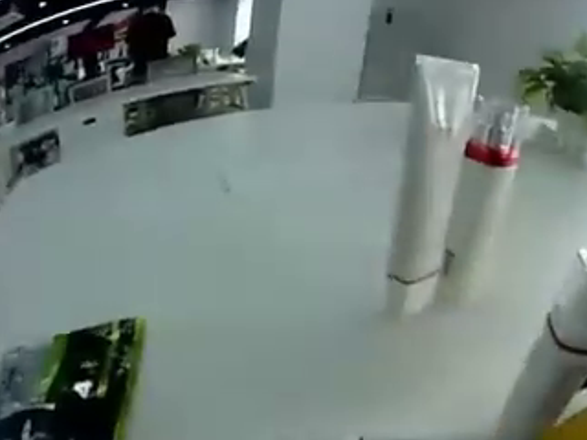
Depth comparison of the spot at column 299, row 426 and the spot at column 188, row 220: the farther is the spot at column 188, row 220.
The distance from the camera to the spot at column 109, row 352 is 10.4 in.
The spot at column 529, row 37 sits 78.9 in from the camera.
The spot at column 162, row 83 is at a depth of 104.8 in.
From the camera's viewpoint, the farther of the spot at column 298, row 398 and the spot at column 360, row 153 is the spot at column 360, row 153.
